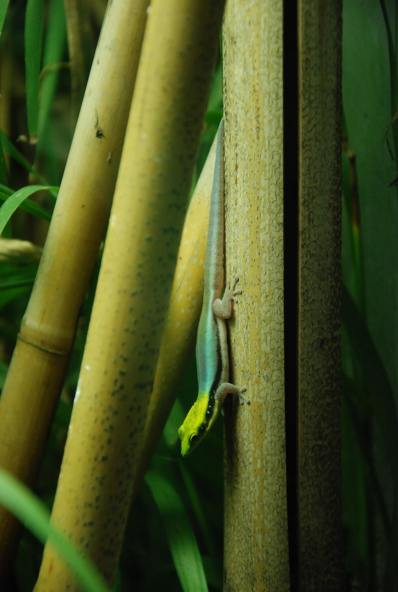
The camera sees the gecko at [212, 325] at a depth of 14.6 cm.
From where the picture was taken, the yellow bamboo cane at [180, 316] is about 12.7 cm away.
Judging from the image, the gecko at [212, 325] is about 9.4 cm long.
